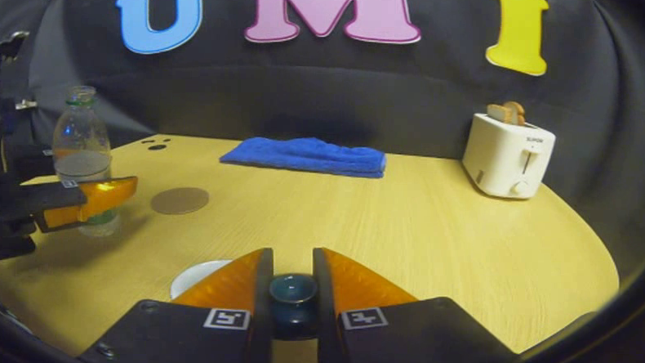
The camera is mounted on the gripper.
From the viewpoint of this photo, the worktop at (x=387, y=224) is 379 millimeters away.
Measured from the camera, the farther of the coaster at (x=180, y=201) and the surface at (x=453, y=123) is the surface at (x=453, y=123).
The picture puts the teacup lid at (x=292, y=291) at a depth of 106 millimeters.
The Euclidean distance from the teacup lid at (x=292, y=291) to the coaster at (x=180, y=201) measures 394 millimeters.
